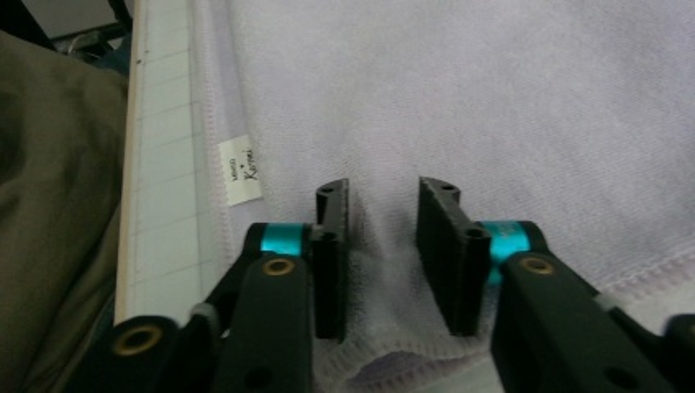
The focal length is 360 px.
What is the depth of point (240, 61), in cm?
16.5
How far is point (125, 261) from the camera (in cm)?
12.5
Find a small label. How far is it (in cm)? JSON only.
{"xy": [243, 171], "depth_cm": 12.9}
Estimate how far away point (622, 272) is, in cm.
9.5
